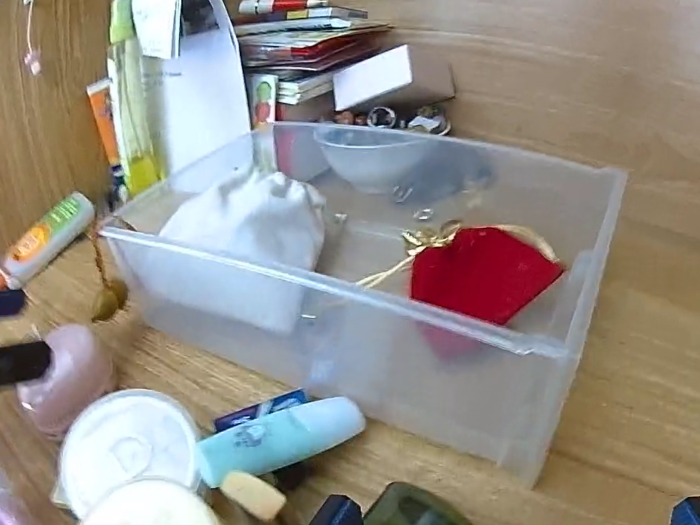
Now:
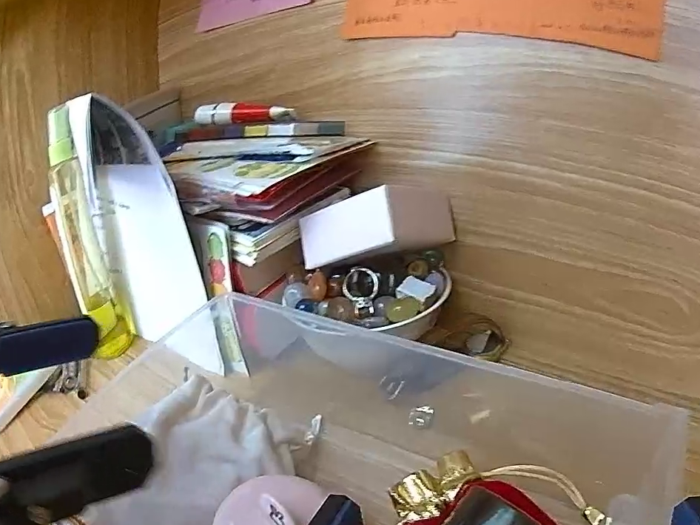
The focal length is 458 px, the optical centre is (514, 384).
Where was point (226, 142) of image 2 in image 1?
[270, 23]
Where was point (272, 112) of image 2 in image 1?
[309, 3]
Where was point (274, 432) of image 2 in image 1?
[312, 197]
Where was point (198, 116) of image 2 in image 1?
[242, 8]
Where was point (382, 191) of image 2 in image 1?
[404, 48]
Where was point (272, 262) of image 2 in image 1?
[308, 107]
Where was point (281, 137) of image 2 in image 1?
[320, 17]
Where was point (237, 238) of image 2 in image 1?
[284, 85]
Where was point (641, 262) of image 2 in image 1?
[599, 110]
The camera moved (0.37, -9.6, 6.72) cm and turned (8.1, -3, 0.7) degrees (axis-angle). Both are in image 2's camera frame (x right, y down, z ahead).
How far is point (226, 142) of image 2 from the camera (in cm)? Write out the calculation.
In image 1: (270, 23)
Lens distortion: too large to triangulate
Depth ≈ 23.7 cm
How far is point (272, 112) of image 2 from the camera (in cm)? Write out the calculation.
In image 1: (309, 3)
Lens distortion: too large to triangulate
Depth ≈ 24.7 cm
